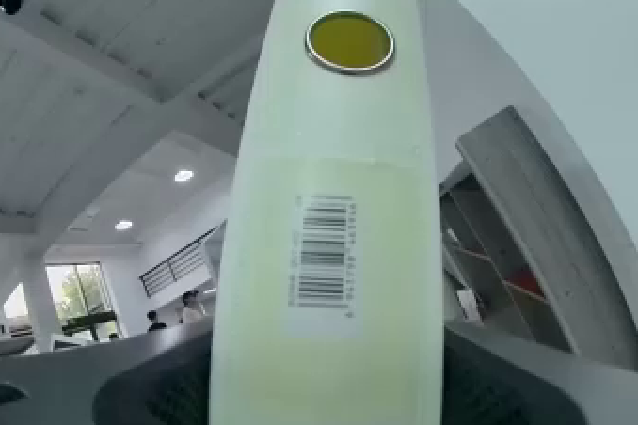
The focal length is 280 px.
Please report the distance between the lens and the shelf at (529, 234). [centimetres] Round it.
44 cm
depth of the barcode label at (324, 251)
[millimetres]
76 mm
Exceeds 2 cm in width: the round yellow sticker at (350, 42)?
yes
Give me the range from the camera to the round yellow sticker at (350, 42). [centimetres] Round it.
10 cm
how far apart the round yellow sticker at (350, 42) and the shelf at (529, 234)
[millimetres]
492 mm
